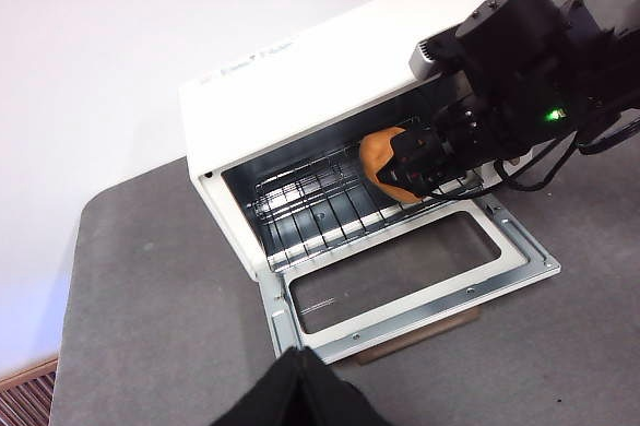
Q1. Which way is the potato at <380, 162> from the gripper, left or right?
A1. right

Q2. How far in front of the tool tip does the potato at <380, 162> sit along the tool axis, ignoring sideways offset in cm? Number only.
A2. 42.6

